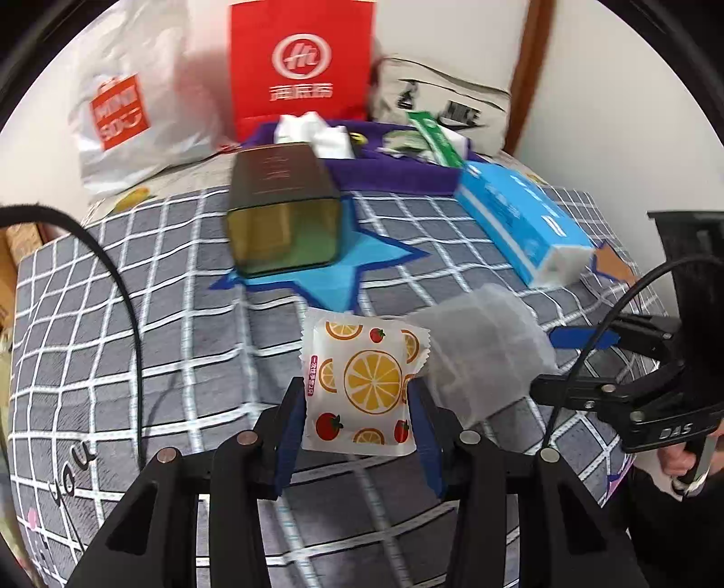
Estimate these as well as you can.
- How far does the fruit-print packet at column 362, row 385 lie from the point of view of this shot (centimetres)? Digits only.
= 11.7
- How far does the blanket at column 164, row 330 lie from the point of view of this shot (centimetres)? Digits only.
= 15.6
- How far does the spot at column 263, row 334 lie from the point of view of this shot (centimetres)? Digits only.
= 16.6
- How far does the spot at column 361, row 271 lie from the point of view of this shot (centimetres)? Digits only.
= 21.1
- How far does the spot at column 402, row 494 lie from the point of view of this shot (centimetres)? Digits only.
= 11.6
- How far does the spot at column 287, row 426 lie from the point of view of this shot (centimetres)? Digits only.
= 8.4
